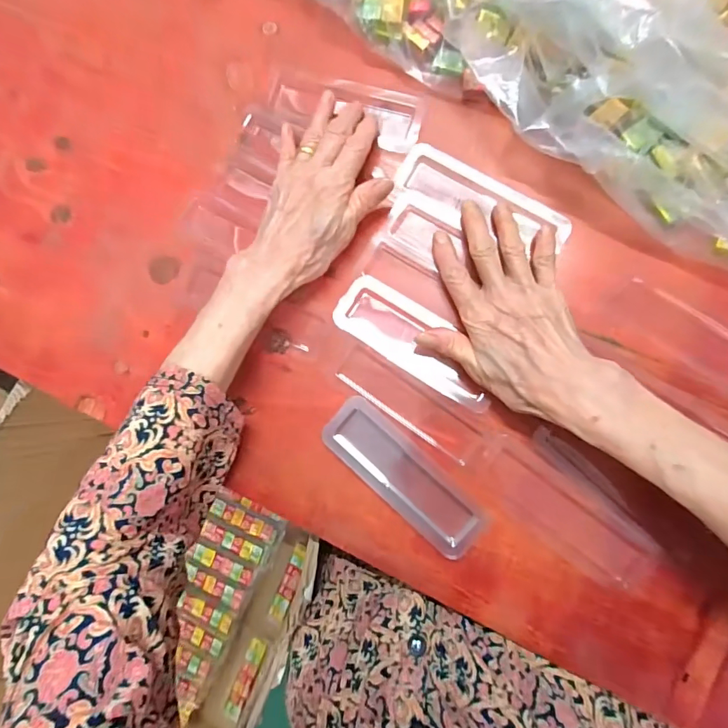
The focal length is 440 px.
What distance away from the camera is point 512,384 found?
0.301 m

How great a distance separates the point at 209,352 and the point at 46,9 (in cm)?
40.5

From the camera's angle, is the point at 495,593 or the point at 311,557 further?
the point at 311,557

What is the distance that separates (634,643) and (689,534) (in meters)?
0.087

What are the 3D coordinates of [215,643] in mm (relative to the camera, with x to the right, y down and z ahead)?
(-230, 432, 687)

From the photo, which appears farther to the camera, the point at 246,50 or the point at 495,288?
the point at 246,50

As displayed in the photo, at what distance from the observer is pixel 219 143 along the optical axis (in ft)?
1.293

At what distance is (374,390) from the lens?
14.05 inches

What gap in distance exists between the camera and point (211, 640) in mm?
691

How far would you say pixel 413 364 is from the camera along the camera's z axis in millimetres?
354

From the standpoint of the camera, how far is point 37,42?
1.393ft

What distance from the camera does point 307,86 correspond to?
15.37 inches

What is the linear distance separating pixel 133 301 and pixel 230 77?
220mm

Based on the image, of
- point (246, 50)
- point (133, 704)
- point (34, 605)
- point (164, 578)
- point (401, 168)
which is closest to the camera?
point (133, 704)

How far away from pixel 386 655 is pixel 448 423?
190 millimetres

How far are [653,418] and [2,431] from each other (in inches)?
24.13

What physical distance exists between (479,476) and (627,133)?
27.5 centimetres

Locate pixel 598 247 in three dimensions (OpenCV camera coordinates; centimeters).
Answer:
(18.4, -9.2, 35.0)

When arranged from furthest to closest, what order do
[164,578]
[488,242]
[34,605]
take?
1. [488,242]
2. [164,578]
3. [34,605]

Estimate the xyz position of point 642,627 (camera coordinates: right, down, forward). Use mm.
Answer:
(198, 187, 316)

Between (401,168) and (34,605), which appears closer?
(34,605)

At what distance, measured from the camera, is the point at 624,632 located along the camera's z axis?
1.043 ft

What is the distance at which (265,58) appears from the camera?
0.397 m
